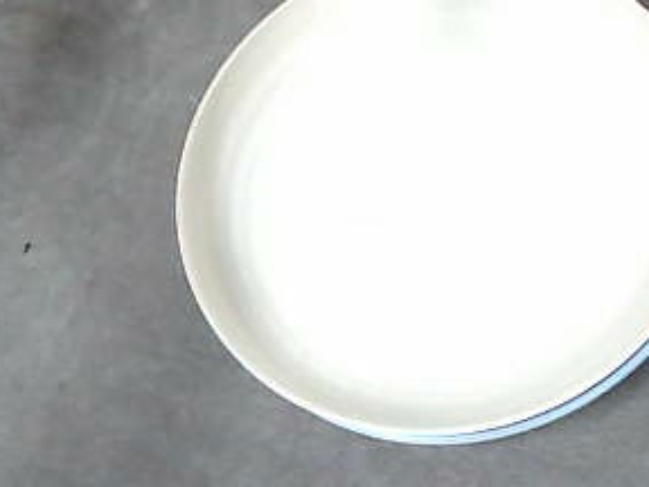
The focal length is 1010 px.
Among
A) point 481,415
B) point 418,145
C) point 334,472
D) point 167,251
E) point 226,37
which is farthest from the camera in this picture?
point 226,37

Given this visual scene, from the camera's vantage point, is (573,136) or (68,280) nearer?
(573,136)

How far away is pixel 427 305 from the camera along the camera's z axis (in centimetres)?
39.2

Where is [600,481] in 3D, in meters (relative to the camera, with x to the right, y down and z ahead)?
(0.096, 0.083, 0.352)

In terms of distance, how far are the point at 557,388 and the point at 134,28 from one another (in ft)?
0.917

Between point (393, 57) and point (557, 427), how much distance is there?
0.170 metres

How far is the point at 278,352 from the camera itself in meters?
0.393

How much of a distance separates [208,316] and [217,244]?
0.039 metres

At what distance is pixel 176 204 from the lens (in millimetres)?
458

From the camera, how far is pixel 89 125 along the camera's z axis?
49.0cm

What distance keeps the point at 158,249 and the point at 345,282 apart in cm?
9.5

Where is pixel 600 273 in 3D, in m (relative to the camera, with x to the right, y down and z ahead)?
(0.102, 0.011, 0.375)

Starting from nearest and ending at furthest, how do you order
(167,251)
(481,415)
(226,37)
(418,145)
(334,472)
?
(481,415), (334,472), (418,145), (167,251), (226,37)

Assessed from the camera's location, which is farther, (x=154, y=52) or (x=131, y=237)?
(x=154, y=52)

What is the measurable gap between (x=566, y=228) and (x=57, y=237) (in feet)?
0.761

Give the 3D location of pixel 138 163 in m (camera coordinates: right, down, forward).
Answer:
(-0.086, -0.037, 0.472)

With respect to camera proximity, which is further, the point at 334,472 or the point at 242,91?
the point at 242,91

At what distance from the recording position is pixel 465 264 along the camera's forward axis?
0.394 meters

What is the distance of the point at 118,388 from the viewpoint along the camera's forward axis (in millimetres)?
431

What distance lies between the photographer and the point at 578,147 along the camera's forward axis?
397 millimetres

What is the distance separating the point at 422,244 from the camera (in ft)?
1.320

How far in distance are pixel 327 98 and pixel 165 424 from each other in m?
0.154

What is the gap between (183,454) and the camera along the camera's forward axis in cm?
40.9
